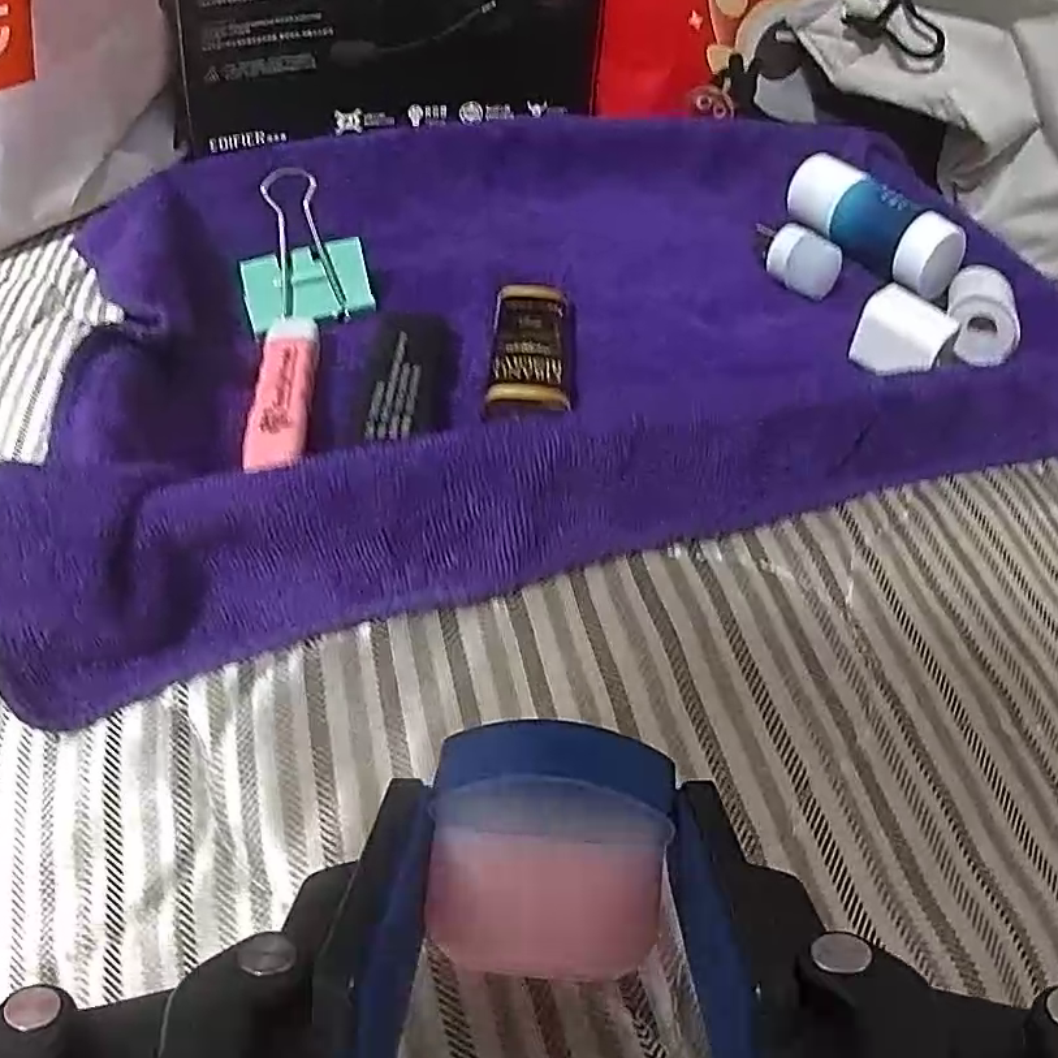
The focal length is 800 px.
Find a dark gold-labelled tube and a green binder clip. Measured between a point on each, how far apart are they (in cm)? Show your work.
Dark gold-labelled tube: at (531, 350), depth ≈ 22.3 cm
Green binder clip: at (306, 283), depth ≈ 23.9 cm
Difference in the image plane ≈ 8.1 cm
Depth difference = 23.9 - 22.3 = 1.6 cm
Total distance = √(difference in the image plane² + depth difference²) = √(8.1² + 1.6²) = 8.3 cm
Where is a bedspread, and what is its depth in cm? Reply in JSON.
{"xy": [824, 686], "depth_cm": 17.6}
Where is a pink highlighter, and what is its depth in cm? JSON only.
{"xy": [280, 393], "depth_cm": 20.3}
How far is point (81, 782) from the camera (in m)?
0.15
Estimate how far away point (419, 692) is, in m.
0.17
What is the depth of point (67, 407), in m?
0.17
